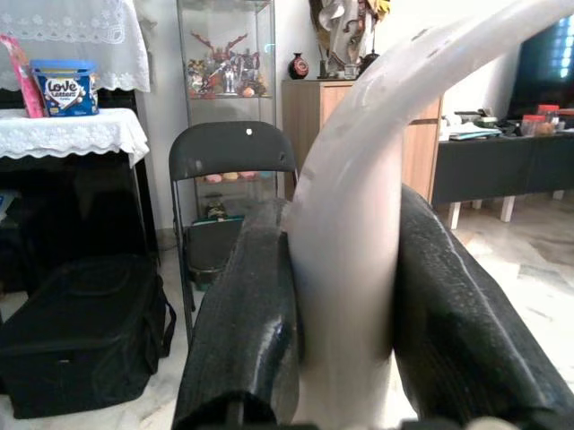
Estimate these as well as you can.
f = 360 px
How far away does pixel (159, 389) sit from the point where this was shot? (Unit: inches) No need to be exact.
41 in.
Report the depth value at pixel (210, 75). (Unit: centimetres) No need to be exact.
149 cm.
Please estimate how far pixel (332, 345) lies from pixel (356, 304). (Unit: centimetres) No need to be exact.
1 cm.
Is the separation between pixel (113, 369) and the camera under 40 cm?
No.
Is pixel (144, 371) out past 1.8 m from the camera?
No.
